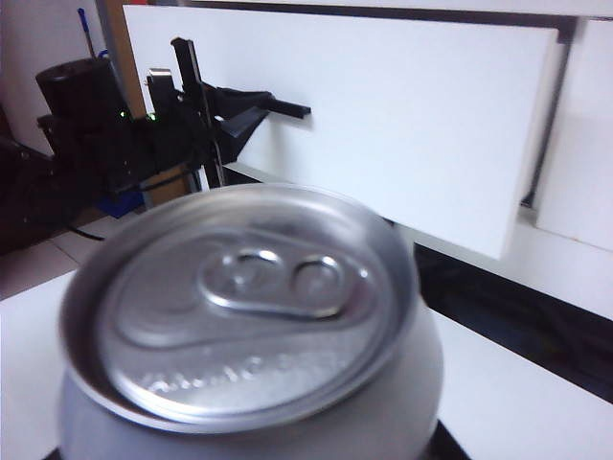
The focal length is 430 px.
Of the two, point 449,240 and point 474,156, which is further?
point 449,240

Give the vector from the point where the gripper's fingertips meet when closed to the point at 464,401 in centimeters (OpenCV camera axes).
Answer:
(14.8, 12.1, 30.5)

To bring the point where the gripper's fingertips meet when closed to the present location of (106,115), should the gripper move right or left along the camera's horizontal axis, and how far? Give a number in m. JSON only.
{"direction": "left", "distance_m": 0.162}

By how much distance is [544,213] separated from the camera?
0.424 m

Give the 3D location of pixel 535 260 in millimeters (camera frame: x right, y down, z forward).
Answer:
(230, 33, 450)

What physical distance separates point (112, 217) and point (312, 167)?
2.049 m

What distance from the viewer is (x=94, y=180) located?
37.5 cm

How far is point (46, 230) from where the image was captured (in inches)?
13.94

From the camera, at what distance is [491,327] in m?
0.523

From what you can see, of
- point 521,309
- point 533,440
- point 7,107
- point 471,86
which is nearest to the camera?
point 533,440

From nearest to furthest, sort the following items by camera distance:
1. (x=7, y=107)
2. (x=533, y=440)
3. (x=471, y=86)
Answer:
(x=533, y=440) → (x=471, y=86) → (x=7, y=107)

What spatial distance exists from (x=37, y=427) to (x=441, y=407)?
0.361m

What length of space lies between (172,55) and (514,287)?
0.577 metres

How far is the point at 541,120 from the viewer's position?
39.3cm

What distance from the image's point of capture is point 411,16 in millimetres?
442

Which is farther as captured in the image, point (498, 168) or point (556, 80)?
point (498, 168)

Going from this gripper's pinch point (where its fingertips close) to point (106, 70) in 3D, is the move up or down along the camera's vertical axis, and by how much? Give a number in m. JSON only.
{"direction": "up", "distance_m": 0.167}

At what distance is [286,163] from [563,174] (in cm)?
35.3

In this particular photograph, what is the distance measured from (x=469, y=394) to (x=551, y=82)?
287mm

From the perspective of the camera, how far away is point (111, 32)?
66.85 inches

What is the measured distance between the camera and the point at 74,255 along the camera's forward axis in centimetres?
201.7

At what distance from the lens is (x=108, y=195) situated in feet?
1.268

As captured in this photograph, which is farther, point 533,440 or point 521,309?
point 521,309

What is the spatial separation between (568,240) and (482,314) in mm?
147

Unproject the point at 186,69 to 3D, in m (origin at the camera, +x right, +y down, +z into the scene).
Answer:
(-0.121, -0.154, 0.422)

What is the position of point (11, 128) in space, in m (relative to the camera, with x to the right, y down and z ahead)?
(-1.356, -0.449, 1.966)

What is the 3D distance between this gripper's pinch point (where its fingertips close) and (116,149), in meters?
0.341
